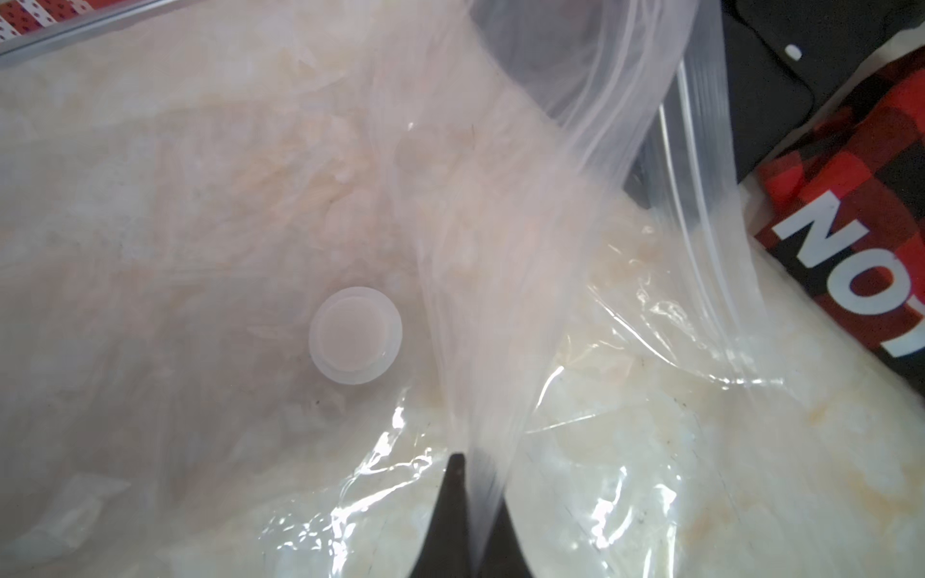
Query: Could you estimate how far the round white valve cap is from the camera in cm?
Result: The depth is 20.6 centimeters.
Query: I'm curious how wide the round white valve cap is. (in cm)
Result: I'd say 5.9 centimeters.
